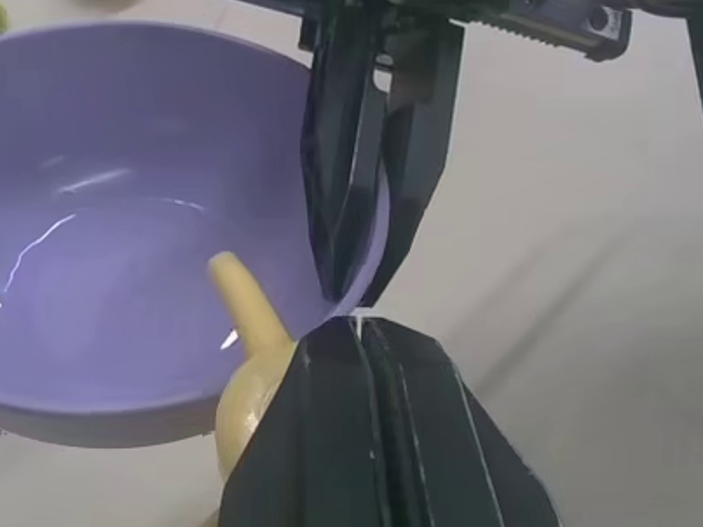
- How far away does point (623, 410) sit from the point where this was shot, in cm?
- Approximately 35.2cm
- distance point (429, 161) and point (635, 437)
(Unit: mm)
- Approximately 236mm
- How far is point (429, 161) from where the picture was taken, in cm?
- Approximately 17.3cm
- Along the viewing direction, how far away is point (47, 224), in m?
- Approximately 0.208m
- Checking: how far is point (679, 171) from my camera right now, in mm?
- Approximately 460mm
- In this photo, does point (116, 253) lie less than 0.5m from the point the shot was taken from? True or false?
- True
